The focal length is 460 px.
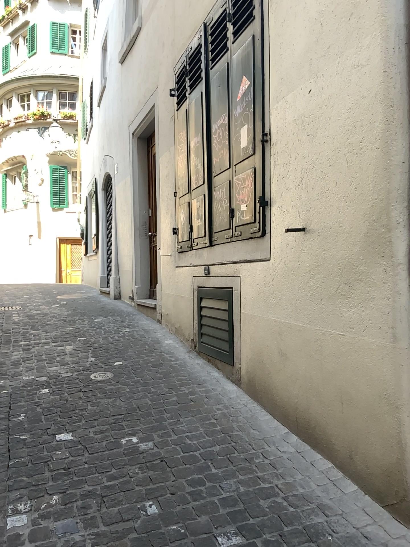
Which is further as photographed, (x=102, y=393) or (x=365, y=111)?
(x=102, y=393)

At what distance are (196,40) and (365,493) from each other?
159 inches

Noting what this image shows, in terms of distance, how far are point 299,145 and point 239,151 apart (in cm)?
89

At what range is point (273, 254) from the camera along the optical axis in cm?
300

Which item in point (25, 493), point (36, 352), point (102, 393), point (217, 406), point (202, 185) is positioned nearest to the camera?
point (25, 493)

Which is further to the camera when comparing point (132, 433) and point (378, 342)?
point (132, 433)

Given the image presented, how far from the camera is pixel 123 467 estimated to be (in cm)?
244

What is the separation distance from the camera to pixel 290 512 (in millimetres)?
2078

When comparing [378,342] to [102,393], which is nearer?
[378,342]

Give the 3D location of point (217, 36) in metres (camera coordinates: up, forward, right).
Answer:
(2.07, 4.03, 0.11)

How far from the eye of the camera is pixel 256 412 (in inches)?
122

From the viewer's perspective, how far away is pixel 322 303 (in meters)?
2.49

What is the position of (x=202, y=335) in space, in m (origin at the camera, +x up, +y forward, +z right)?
(-0.60, 4.29, -0.03)

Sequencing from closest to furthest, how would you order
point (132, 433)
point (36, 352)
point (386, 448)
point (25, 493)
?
point (386, 448), point (25, 493), point (132, 433), point (36, 352)

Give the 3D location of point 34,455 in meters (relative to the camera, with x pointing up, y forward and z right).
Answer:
(-1.03, 2.56, -0.96)

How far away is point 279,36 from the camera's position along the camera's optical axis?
2.85m

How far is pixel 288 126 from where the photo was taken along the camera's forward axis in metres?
2.77

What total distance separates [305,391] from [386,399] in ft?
2.26

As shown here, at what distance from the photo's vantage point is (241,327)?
11.6ft

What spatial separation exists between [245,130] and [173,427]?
2.14m

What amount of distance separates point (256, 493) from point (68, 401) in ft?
5.45

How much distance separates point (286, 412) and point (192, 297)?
6.33ft

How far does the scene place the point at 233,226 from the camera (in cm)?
362
